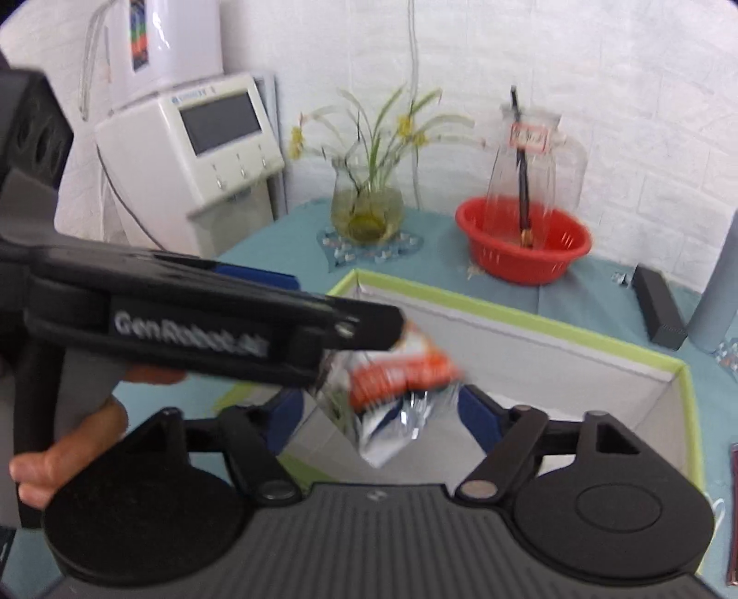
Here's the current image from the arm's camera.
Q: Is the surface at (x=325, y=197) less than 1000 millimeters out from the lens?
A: yes
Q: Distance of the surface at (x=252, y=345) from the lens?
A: 64 millimeters
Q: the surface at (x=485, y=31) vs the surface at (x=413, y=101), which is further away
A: the surface at (x=413, y=101)
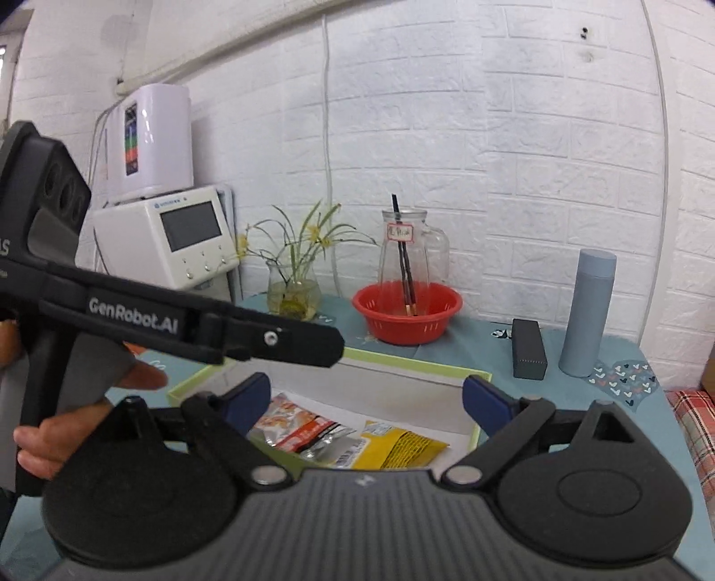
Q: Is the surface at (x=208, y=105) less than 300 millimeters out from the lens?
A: no
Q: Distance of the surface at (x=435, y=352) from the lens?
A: 518 millimeters
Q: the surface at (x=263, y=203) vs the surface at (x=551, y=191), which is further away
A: the surface at (x=263, y=203)
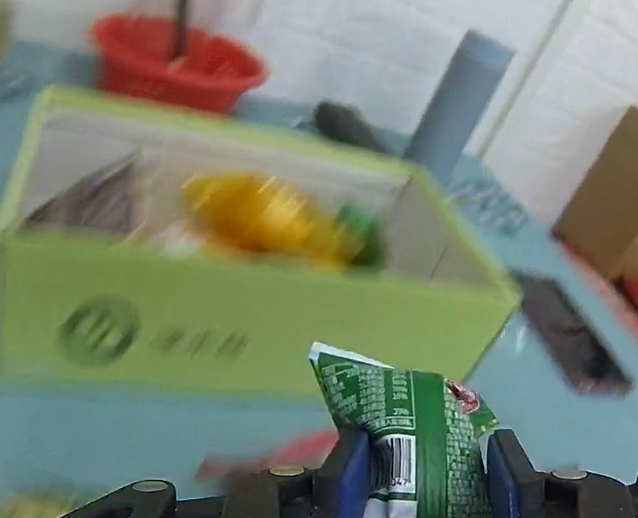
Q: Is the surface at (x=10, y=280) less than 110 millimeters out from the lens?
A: no
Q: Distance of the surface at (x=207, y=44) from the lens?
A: 643 millimeters
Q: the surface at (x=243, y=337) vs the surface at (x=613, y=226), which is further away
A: the surface at (x=613, y=226)
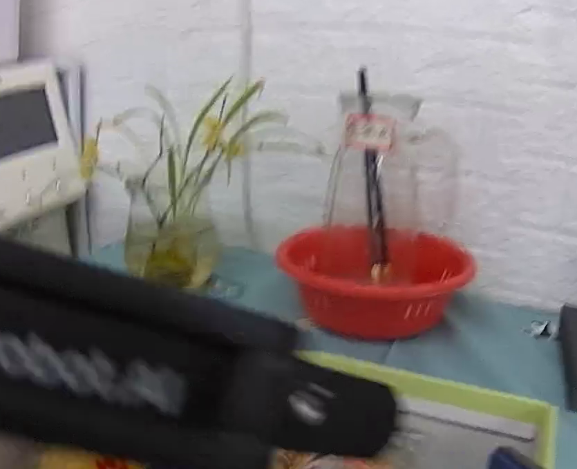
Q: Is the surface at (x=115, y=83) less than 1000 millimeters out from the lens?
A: yes
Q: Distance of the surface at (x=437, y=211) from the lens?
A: 467 millimeters
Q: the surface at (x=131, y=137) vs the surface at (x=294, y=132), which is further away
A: the surface at (x=131, y=137)
